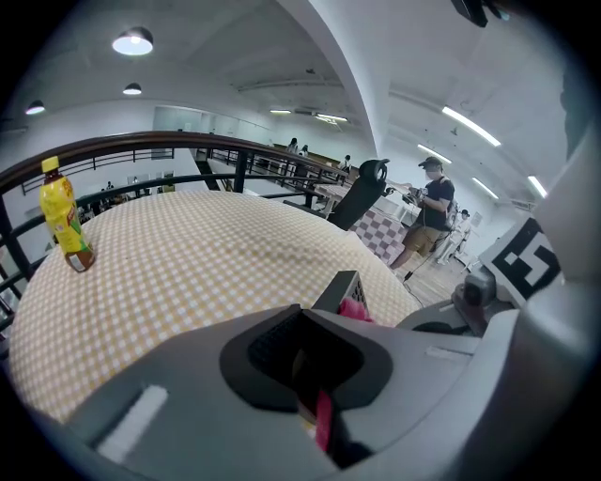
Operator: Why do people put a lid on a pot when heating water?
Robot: A lid keeps heat in so the water boils faster.
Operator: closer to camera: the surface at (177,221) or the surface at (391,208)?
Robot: the surface at (177,221)
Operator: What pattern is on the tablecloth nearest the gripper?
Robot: It has a yellow and white checked pattern.
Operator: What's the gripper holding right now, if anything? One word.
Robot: Nothing
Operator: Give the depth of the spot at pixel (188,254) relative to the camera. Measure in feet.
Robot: 0.8 ft
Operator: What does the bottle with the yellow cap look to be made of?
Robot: The bottle looks like it's made of plastic.
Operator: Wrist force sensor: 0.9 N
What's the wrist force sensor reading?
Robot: The wrist force sensor reads 0.9 N.
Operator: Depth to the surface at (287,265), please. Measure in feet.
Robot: 1.1 ft
